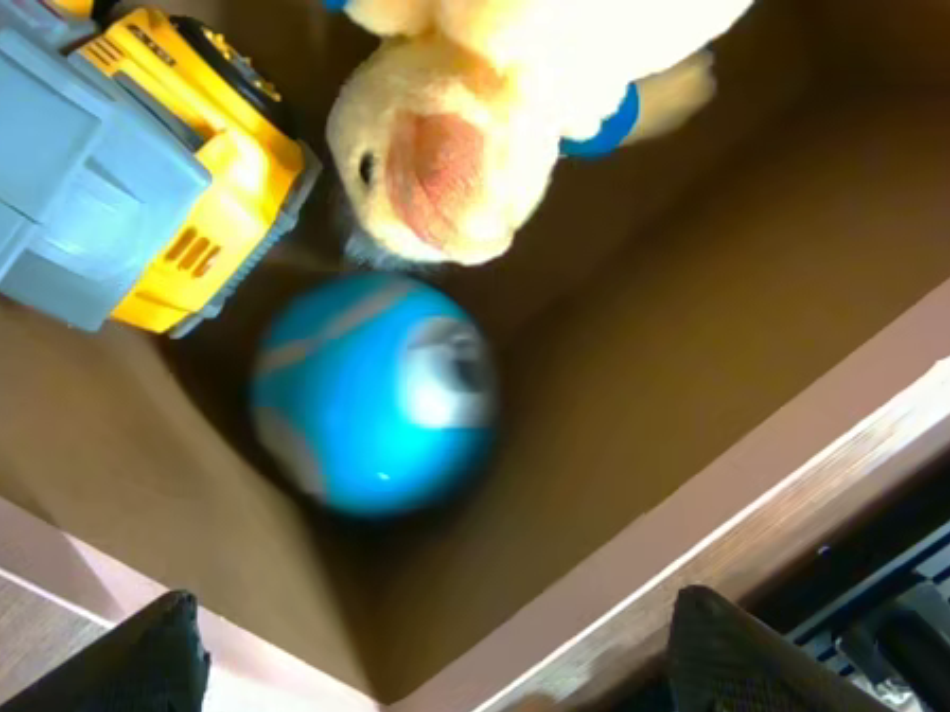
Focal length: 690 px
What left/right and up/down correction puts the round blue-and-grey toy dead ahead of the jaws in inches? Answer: Left 0.6 inches / up 0.1 inches
